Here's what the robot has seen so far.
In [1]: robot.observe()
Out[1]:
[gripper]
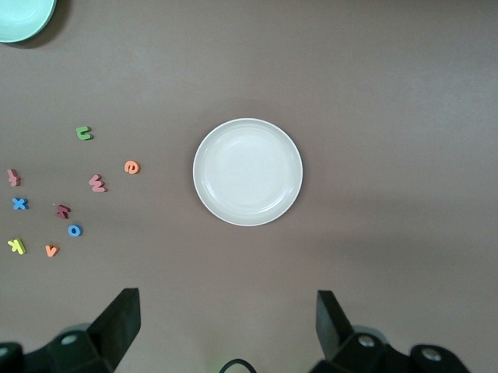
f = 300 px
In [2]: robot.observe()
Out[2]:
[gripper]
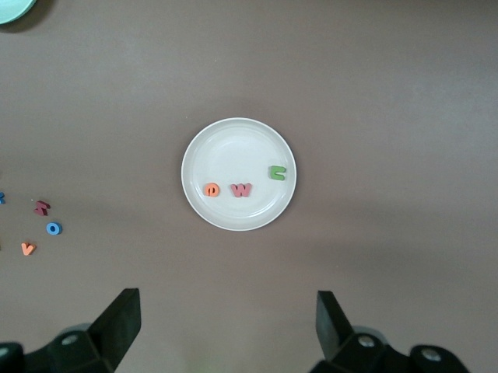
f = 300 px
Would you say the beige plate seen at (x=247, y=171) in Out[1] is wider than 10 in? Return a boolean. False
